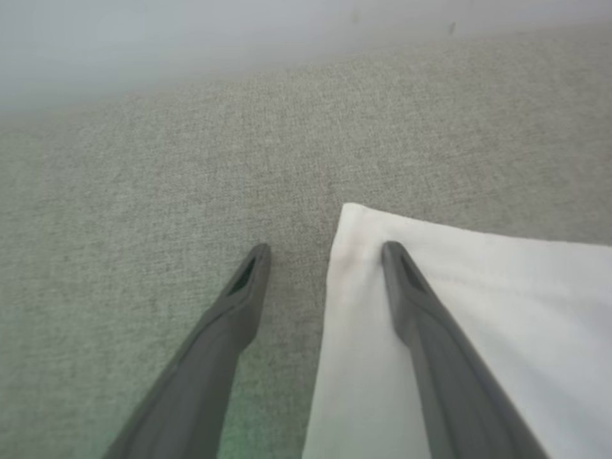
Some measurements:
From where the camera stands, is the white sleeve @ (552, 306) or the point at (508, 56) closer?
The white sleeve @ (552, 306)

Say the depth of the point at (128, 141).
5.9 inches

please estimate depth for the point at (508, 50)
5.9 inches

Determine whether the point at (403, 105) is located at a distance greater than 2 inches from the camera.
Yes

